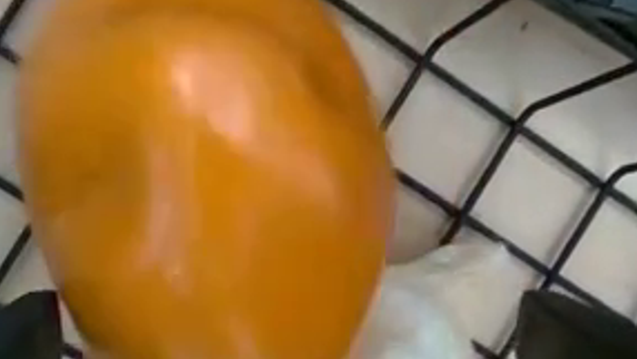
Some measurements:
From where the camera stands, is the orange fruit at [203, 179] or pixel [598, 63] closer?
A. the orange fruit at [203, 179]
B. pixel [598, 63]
A. the orange fruit at [203, 179]
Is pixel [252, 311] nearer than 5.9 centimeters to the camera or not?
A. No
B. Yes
A. No
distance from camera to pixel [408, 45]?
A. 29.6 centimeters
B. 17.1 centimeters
B. 17.1 centimeters
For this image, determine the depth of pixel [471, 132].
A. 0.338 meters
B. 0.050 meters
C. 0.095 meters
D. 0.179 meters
D. 0.179 meters
